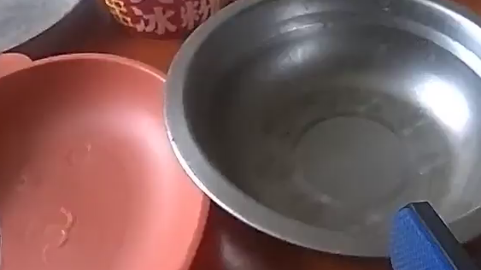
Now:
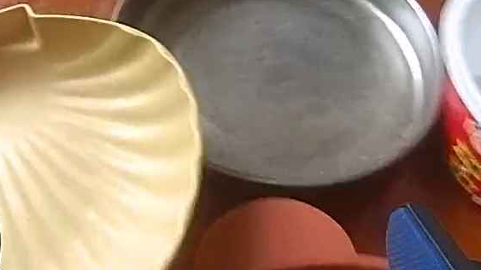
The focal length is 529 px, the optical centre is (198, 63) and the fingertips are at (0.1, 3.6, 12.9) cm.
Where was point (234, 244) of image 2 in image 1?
out of view
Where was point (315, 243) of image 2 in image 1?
[9, 66]
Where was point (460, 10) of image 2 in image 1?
out of view
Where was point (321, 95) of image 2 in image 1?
[29, 23]
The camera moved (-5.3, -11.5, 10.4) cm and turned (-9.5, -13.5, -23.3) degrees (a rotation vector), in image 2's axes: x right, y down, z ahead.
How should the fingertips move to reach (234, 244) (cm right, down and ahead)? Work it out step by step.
Same point in image 1: out of view, so can't triangulate
Estimated depth: about 14.6 cm
Right of the camera: about 1.0 cm
Down from the camera: about 5.2 cm
Offset = (right, down, depth) - fingertips = (1.0, 5.2, 14.6) - (0.1, 3.6, 12.9) = (0.9, 1.6, 1.7) cm
If I closed now, would that point be between the fingertips? no
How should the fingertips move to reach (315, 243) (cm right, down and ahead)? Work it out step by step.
Same point in image 1: (9, 66)
Lens distortion: large, but it has little effect on this depth
With the camera's turn undone = (9, 66) rotated by (9.5, 13.5, 23.3) degrees = (166, -67)
Shift in y = -67 - 243 = -310 px
Pixels from centre = -67 - 63 = -130 px
Depth = (focal length * move down - pixels from centre * move ahead) / shift = (529 * (-11.5) - (-130) * 10.4) / (-310) = (-6083.5 - (-1352)) / (-310) = -4731.5 / (-310) = 15.3 cm
Right of the camera: about 3.6 cm
Down from the camera: about 5.5 cm
Offset = (right, down, depth) - fingertips = (3.6, 5.5, 15.3) - (0.1, 3.6, 12.9) = (3.5, 1.9, 2.4) cm
If I closed now, would that point be between the fingertips? no
